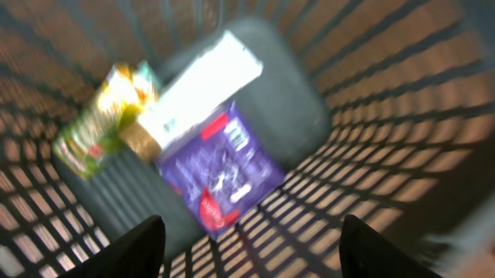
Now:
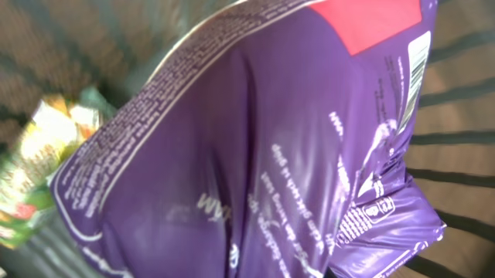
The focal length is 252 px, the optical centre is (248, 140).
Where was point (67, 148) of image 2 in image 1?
[128, 106]
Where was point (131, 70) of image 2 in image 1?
[173, 50]
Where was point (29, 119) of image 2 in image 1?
[99, 85]
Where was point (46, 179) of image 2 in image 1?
[112, 128]
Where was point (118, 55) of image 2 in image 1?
[165, 36]
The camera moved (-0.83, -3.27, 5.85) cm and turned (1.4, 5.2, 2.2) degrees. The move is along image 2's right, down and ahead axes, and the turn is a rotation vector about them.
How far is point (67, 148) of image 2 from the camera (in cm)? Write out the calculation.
Same point in image 1: (128, 106)
Lens distortion: small
Corrected for the turn = (128, 106) rotated by (-1.4, -5.2, -2.2) degrees = (98, 116)
Shift in y = 116 - 148 = -32 px
Pixels from centre = 116 - 140 = -24 px
Depth = (focal length × move down - pixels from centre × move ahead) / shift = (252 × (-3.27) - (-24) × 5.85) / (-32) = (-824.04 - (-140.4)) / (-32) = -683.64 / (-32) = 21.4 cm
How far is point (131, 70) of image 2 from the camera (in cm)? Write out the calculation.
Same point in image 1: (173, 50)
Lens distortion: small
Corrected for the turn = (173, 50) rotated by (-1.4, -5.2, -2.2) degrees = (145, 58)
Shift in x = 145 - 131 = 14 px
Pixels from centre = 145 - 248 = -103 px
Depth = (focal length × move right - pixels from centre × move ahead) / shift = (252 × (-0.83) - (-103) × 5.85) / 14 = (-209.16 - (-602.55)) / 14 = 393.39 / 14 = 28.1 cm
